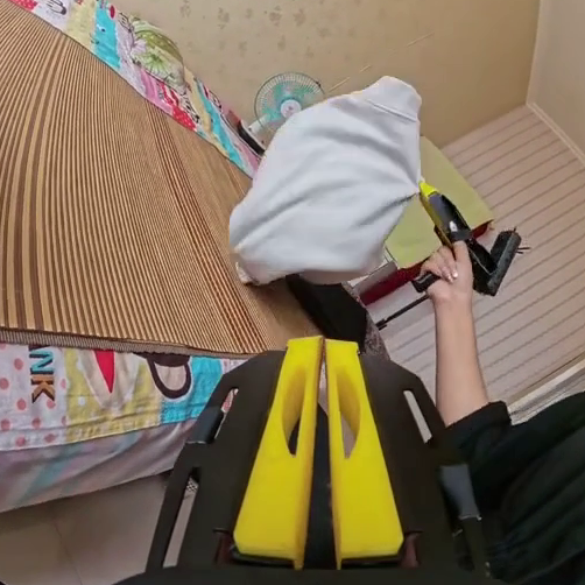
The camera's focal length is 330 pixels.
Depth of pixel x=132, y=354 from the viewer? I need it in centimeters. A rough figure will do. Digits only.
35
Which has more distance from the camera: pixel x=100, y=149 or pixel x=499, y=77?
pixel x=499, y=77
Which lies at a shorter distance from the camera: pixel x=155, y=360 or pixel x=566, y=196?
pixel x=155, y=360
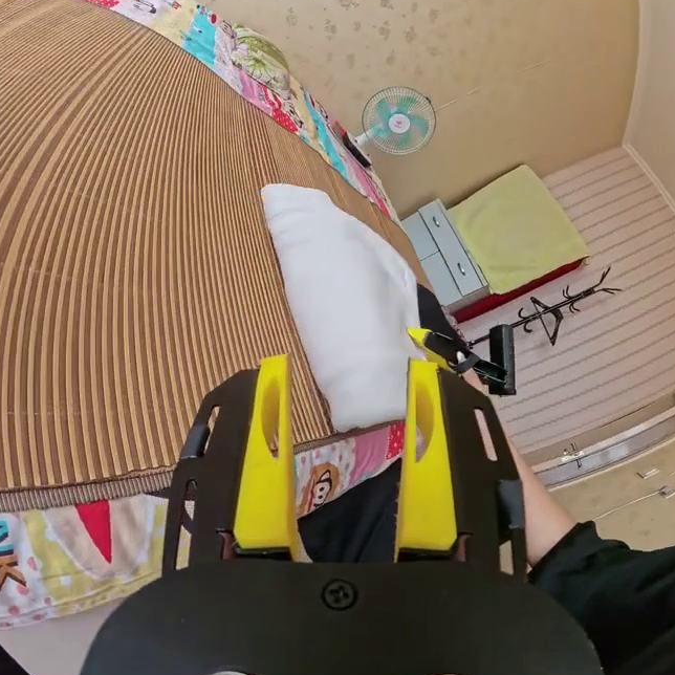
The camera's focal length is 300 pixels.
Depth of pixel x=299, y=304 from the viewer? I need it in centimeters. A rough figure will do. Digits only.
37
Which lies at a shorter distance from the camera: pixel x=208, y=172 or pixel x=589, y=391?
pixel x=208, y=172
